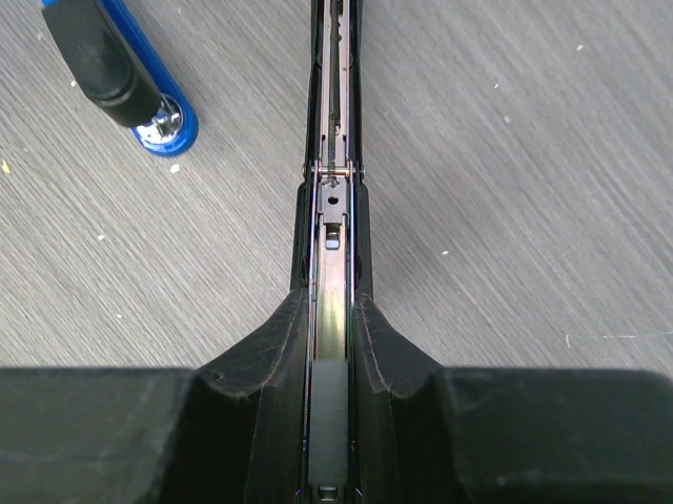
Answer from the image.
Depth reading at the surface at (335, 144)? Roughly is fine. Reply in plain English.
From where the picture was taken, the surface at (335, 144) is about 16 centimetres away.
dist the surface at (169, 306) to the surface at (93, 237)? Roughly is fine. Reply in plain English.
The distance separating the surface at (169, 306) and the surface at (93, 237) is roughly 6 centimetres.
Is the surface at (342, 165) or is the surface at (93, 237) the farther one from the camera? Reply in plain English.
Of the surface at (342, 165) and the surface at (93, 237), the one sitting further away is the surface at (93, 237).
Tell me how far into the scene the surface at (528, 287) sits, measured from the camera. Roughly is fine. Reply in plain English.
The distance from the camera to the surface at (528, 287) is 25 centimetres.
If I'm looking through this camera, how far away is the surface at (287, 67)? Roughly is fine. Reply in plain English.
The scene depth at the surface at (287, 67) is 25 centimetres.
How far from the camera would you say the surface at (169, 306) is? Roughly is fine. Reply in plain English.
The scene depth at the surface at (169, 306) is 25 centimetres.
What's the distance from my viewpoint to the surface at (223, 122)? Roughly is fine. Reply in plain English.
From where the picture was taken, the surface at (223, 122) is about 25 centimetres away.
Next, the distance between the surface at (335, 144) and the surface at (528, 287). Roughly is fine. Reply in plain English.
The 3D distance between the surface at (335, 144) and the surface at (528, 287) comes to 16 centimetres.
